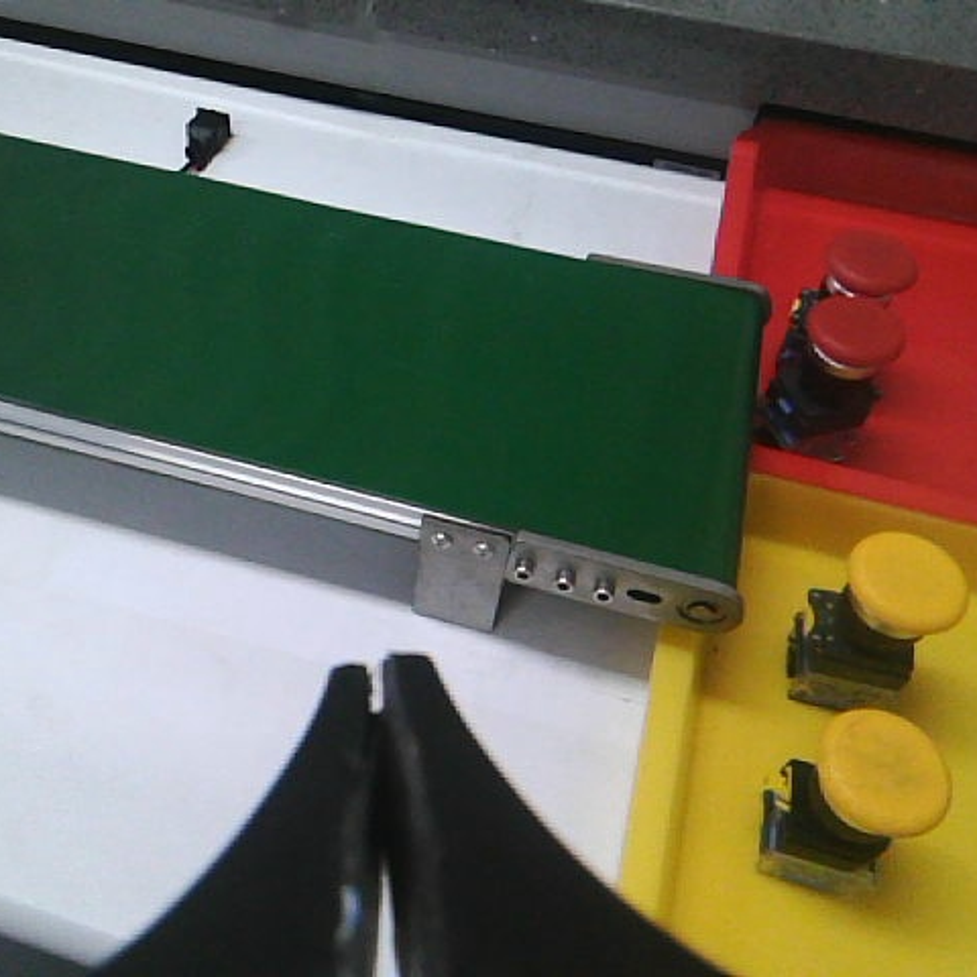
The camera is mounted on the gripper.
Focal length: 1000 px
1. Camera distance of the red button at (870, 263), in centimetres? No need to be exact. Answer in JSON.
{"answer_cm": 42}
2. How wide is the yellow cap at (882, 774) from the gripper's point of view, in centimetres? No need to be exact. Answer in JSON.
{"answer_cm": 4}
3. camera to the yellow cap at (882, 774) distance pls
Give it in centimetres. No need to be exact. Answer in JSON.
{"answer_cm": 29}
4. 8 cm wide hole, the red button at (870, 263) pass or not
Answer in JSON.
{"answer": true}
